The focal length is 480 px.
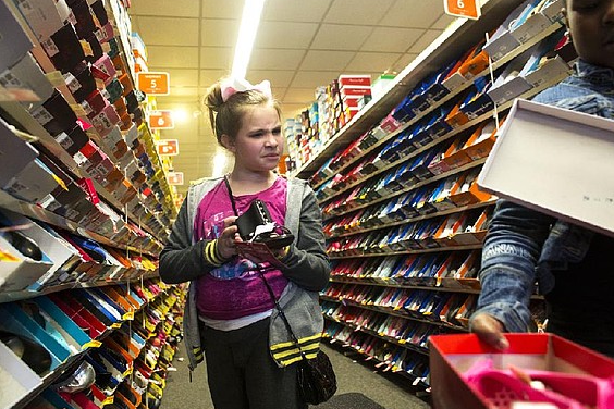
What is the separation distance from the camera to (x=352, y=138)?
490cm

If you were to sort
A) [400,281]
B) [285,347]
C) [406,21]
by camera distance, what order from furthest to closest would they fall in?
[406,21] > [400,281] > [285,347]

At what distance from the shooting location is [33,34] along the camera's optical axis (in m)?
1.13

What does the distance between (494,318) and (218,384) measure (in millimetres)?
1045

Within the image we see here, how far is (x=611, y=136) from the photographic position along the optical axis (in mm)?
719

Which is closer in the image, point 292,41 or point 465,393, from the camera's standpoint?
point 465,393

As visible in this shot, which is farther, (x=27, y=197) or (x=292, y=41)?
(x=292, y=41)

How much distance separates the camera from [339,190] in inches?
206

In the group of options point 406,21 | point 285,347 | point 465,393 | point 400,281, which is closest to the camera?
point 465,393

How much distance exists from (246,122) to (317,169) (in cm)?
477

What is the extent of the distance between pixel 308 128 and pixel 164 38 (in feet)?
7.02

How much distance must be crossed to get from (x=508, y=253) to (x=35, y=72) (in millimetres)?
937

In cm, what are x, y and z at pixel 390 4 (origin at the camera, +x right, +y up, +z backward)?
(99, 237, -569)

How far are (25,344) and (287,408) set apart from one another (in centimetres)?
73

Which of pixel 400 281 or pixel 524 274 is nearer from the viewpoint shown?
pixel 524 274

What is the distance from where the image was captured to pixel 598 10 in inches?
31.4

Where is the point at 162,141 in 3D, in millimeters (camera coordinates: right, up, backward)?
(-1913, 831, -6393)

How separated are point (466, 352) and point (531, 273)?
205mm

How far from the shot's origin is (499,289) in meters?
0.77

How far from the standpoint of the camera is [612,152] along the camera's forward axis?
0.72m

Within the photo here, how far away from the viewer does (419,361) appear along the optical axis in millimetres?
3506

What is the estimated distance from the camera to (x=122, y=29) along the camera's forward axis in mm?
2276

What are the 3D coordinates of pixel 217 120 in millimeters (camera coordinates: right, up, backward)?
(-337, 317, -1810)
